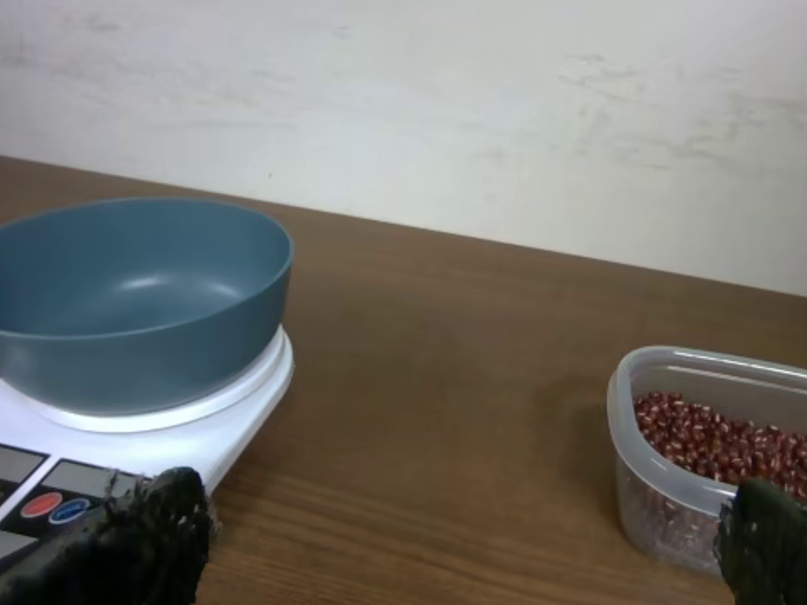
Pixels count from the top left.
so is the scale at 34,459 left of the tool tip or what Yes.
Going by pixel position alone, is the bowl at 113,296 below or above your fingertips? Above.
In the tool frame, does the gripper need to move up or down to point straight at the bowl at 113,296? Down.
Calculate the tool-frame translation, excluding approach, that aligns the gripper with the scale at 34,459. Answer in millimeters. Left 220mm, down 113mm.
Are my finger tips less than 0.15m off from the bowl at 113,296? No.
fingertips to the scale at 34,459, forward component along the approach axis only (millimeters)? 140mm.
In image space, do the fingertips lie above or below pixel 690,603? Above.
